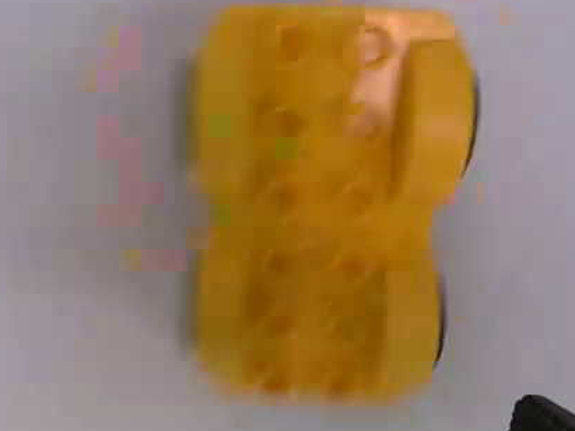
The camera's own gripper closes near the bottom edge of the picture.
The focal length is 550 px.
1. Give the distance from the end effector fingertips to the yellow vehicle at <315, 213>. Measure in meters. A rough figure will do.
Looks like 0.05m.
